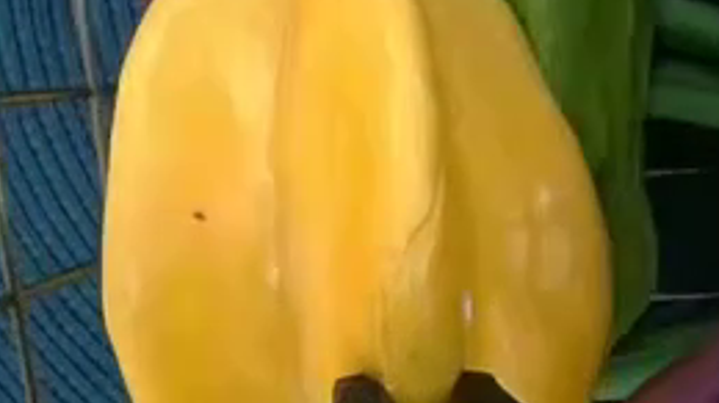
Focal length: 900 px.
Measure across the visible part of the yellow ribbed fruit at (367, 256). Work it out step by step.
Real size: about 7.0 cm
Endpoints: (103, 256), (609, 256)
Size in the image = 609 - 103 = 506 px
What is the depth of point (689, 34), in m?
0.145
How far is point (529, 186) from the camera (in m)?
0.114
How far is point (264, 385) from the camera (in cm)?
11.8
